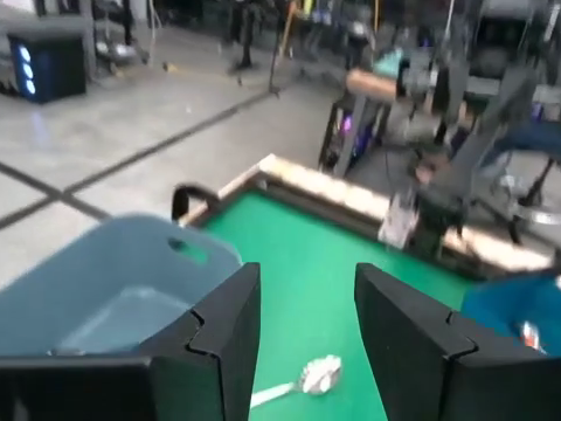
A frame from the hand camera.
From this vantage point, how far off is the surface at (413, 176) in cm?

Approximately 242 cm

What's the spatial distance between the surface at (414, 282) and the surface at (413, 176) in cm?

Approximately 192 cm

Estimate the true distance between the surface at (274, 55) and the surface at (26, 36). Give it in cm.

Approximately 269 cm

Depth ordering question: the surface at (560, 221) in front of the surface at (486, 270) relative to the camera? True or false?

False

